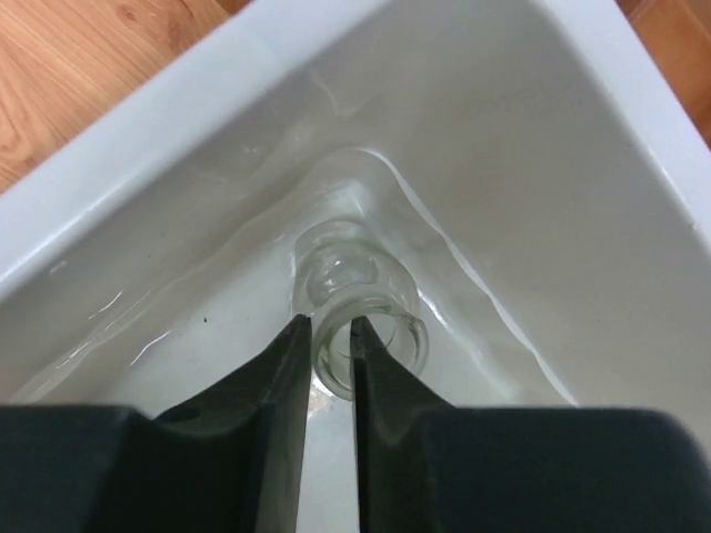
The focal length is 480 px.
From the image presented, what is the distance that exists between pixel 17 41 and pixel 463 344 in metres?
0.23

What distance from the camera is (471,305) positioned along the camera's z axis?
210mm

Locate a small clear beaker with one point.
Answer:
(354, 283)

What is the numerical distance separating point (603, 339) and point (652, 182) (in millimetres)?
68

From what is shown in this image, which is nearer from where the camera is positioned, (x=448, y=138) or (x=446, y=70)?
(x=446, y=70)

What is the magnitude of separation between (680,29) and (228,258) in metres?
0.25

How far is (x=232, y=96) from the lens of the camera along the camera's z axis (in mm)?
70

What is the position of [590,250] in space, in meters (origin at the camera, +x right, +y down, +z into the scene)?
(0.056, -0.004, 0.114)

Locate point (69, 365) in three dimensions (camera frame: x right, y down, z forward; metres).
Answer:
(-0.112, 0.039, 0.185)

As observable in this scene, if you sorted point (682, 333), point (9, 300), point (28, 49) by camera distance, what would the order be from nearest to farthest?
point (9, 300)
point (682, 333)
point (28, 49)

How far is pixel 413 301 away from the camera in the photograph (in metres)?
0.22

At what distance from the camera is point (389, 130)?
156mm

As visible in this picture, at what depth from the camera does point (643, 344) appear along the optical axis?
12.3cm

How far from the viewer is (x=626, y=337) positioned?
12.8 centimetres

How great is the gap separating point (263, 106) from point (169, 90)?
0.60 inches

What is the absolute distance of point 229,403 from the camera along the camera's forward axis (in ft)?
0.26

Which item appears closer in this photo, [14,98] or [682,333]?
[682,333]

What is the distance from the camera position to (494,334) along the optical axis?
0.707ft
